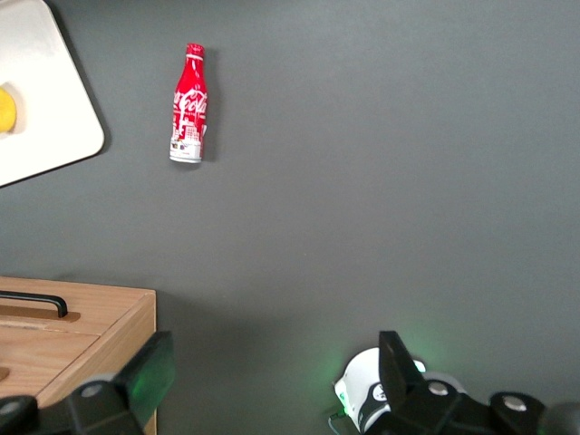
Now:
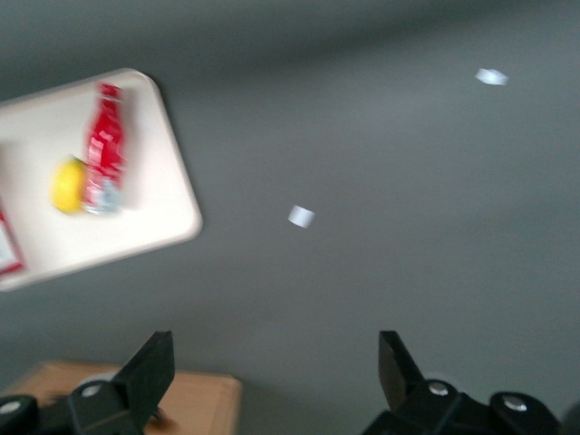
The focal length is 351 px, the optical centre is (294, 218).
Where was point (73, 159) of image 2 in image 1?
out of view
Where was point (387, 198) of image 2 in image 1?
[289, 114]
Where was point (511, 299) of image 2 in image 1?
[426, 215]
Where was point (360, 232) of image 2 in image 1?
[265, 149]
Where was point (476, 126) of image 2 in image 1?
[372, 35]
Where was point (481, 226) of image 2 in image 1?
[388, 139]
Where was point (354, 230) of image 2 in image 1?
[260, 147]
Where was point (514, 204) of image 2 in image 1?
[420, 115]
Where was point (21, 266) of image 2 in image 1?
out of view
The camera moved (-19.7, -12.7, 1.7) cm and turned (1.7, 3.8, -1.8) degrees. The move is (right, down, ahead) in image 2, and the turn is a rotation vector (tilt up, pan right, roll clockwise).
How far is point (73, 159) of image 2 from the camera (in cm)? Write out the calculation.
In image 1: out of view, so can't triangulate
Depth ≈ 52.0 cm
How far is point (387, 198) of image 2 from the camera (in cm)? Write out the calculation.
In image 1: (289, 114)
Lens distortion: small
Corrected for the turn = (289, 114) rotated by (-1.7, -3.8, 1.8) degrees = (269, 124)
Parallax in x = 269 − 387 = -118 px
Pixels from centre = 269 − 294 = -25 px
Depth = (focal length × move right − pixels from centre × move ahead) ÷ parallax = (351 × (-19.7) − (-25) × 1.7) ÷ (-118) = (-6914.7 − (-42.5)) ÷ (-118) = -6872.2 ÷ (-118) = 58.2 cm
